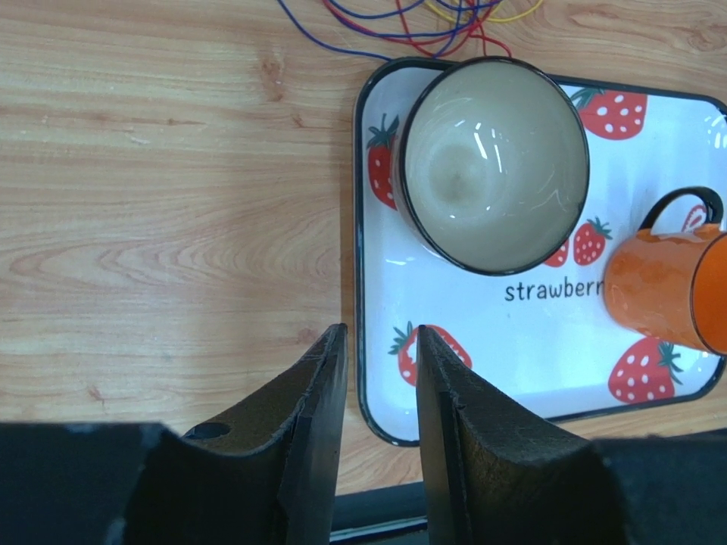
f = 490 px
Q1. Which is at a greater distance from the camera, the spot at pixel (23, 253) or the spot at pixel (7, 434)?
A1. The spot at pixel (23, 253).

Q2. distance camera the spot at pixel (137, 79)
A2. ~29.2 centimetres.

Q3. Could you estimate how far the spot at pixel (164, 172) is from the camera?
A3. ~30.0 centimetres.

Q4. camera to the spot at pixel (35, 512) longer than camera to the spot at pixel (416, 48)?
A4. No.

Q5. For this image, determine the depth of the spot at pixel (606, 418).
A5. ~41.7 centimetres.

